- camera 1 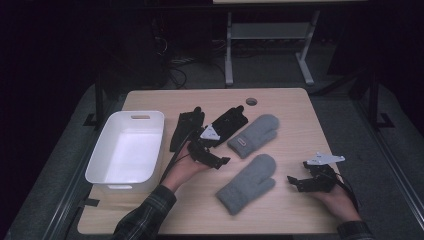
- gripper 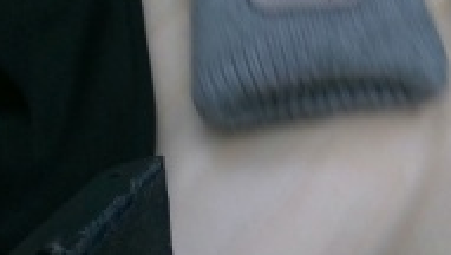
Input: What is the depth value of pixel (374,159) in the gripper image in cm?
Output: 16.8cm
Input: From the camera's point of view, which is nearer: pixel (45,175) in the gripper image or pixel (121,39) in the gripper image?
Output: Pixel (45,175) in the gripper image
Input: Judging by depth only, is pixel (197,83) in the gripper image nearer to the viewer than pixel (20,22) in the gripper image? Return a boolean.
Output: True
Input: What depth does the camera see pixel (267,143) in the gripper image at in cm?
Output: 17.7cm
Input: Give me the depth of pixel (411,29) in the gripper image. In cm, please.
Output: 16.1cm
